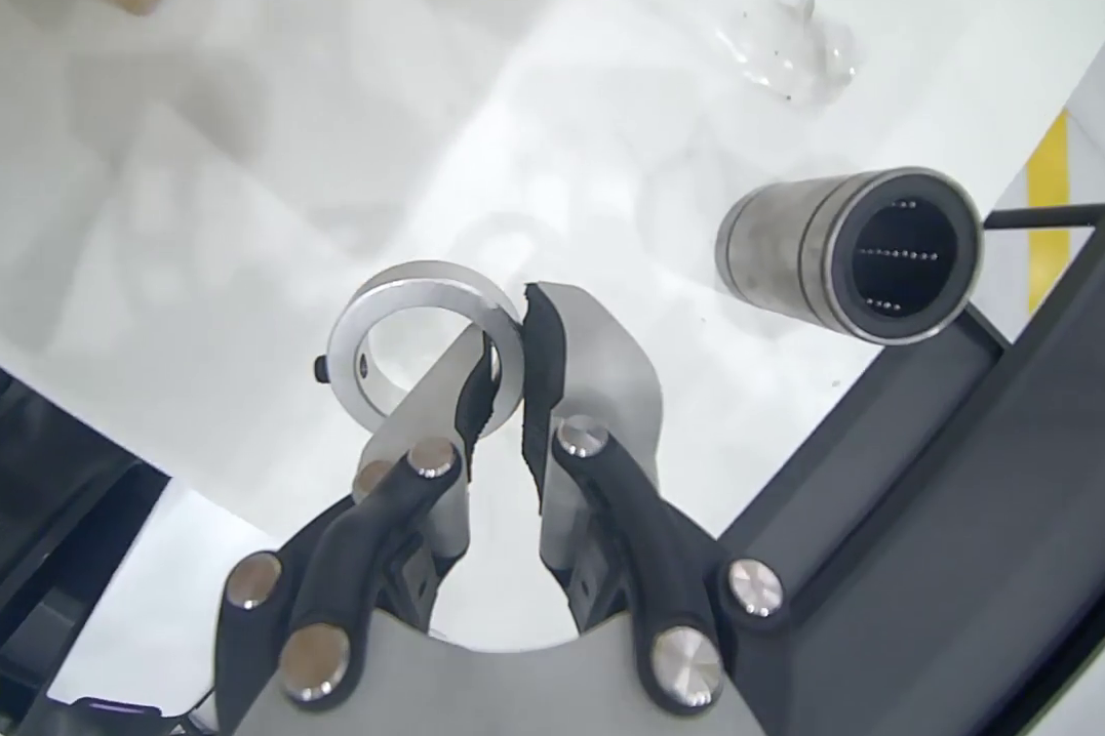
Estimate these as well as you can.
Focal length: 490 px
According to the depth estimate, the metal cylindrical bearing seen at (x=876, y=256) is 15.8cm from the camera.
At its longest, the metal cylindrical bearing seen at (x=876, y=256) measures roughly 8.3cm.
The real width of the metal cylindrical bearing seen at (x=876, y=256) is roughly 4.6cm.
